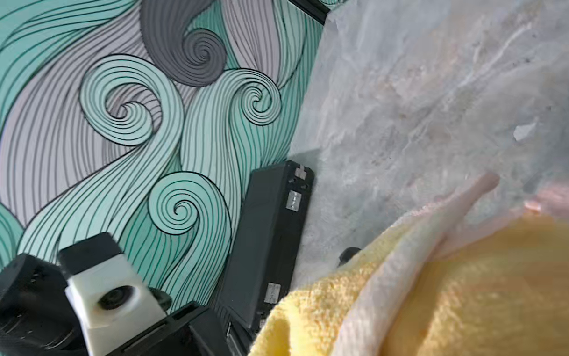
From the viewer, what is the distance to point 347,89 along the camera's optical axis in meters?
0.618

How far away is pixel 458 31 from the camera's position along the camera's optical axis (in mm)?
401

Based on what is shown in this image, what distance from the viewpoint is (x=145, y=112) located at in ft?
2.332

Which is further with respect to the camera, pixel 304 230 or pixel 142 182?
pixel 142 182

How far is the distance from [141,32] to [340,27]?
41.3 cm

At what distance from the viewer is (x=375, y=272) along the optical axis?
0.085 m

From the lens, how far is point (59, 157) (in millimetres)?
656

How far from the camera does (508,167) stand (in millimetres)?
279

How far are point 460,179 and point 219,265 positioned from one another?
617 mm

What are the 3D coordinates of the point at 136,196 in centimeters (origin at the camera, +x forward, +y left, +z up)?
(70.9, 29.7, -4.0)

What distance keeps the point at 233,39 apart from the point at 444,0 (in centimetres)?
47.3

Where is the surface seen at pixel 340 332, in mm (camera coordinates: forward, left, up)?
(76, -15, -37)

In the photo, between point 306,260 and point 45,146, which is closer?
point 306,260

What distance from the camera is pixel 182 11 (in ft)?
2.388

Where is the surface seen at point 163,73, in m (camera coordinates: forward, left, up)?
(0.720, 0.240, 0.195)

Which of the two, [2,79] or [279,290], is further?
[2,79]

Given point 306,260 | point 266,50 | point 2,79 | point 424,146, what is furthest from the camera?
point 266,50

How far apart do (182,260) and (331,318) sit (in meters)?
0.728

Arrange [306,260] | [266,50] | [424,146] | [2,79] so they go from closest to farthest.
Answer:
[424,146] → [306,260] → [2,79] → [266,50]

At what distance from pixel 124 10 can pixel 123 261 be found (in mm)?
615

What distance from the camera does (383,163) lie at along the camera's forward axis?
1.471 ft

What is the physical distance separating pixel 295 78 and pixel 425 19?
40.8 centimetres

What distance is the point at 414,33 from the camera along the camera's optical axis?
19.10 inches
